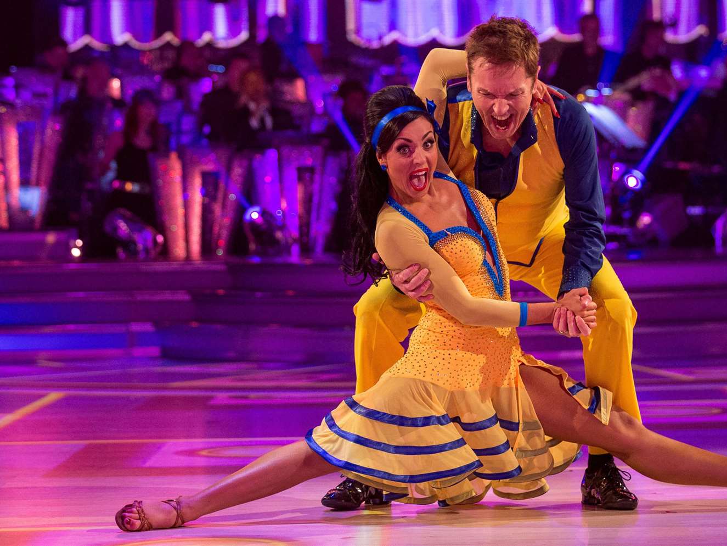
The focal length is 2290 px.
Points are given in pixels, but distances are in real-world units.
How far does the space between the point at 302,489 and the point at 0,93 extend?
11994 mm

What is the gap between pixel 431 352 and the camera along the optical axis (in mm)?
5209

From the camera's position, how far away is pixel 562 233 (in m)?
5.88

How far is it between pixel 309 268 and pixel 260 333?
2.21ft

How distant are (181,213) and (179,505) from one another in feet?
37.2

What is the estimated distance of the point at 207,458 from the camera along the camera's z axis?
6871 mm

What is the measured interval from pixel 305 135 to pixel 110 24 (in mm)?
6254

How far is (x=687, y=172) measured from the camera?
628 inches

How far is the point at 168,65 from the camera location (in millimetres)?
20746

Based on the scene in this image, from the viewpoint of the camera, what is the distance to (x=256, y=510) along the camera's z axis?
563cm

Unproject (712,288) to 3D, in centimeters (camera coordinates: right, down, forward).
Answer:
(177, 8, 1154)

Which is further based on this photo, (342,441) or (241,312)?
(241,312)

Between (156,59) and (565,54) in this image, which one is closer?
(565,54)

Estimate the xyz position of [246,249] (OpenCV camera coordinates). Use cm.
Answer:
(-87, -17, 1694)

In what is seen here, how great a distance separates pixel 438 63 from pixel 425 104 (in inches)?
13.8

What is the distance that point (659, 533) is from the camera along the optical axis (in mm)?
4937

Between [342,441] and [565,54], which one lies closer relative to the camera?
[342,441]

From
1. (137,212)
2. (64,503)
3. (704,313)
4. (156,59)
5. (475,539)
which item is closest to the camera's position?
(475,539)

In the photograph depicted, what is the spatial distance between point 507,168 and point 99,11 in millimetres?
16380

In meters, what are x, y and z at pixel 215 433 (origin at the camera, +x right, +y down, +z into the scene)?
(-0.50, 0.54, 7.69)

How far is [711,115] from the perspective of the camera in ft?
53.8

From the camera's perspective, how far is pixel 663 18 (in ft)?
70.6

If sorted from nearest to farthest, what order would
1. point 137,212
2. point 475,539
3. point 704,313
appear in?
point 475,539 < point 704,313 < point 137,212
